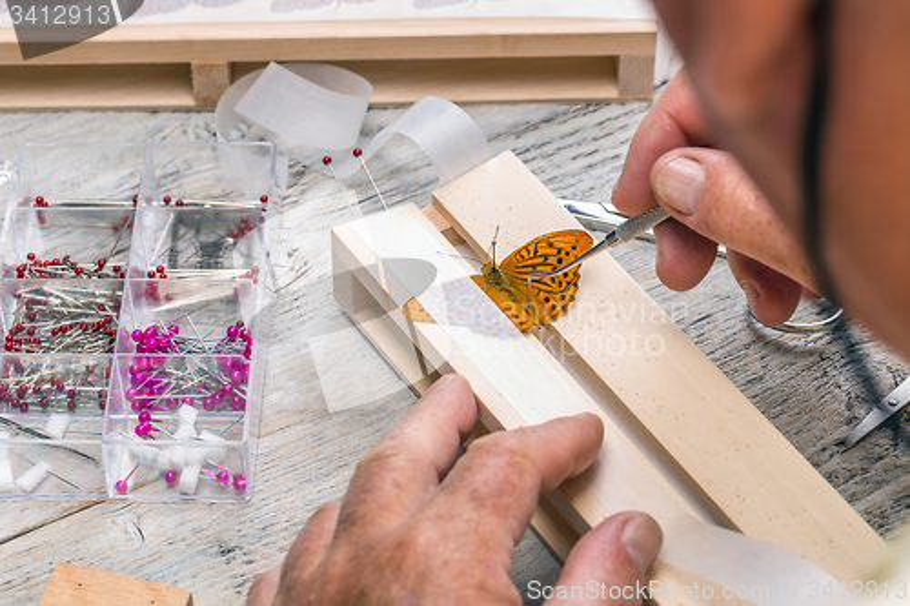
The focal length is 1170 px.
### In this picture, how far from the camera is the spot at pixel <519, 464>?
approx. 34 cm

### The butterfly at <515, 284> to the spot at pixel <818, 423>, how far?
approx. 13 cm

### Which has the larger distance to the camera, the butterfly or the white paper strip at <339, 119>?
the white paper strip

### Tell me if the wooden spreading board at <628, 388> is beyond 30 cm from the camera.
yes

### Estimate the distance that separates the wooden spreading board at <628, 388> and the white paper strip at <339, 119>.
approx. 19 cm

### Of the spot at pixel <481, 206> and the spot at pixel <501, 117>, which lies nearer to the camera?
the spot at pixel <481, 206>

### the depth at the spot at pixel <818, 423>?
approx. 44 cm

